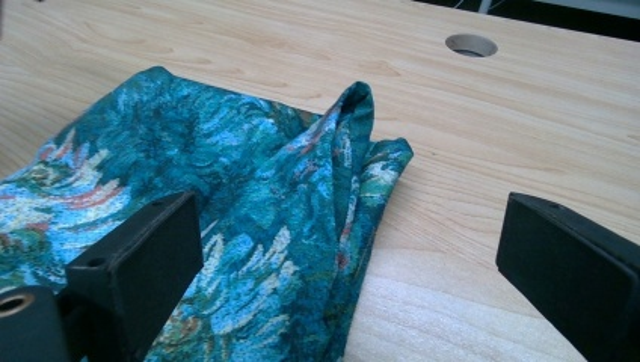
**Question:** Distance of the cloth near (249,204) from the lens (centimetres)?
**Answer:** approx. 16.1 centimetres

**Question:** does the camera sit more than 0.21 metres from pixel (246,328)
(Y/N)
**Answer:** N

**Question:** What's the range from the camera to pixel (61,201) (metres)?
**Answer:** approx. 0.165 metres

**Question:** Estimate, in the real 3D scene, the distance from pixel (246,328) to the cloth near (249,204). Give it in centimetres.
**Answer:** approx. 6.0 centimetres

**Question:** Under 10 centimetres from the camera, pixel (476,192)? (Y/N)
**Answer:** N

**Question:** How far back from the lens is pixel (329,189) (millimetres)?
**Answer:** approx. 142 millimetres

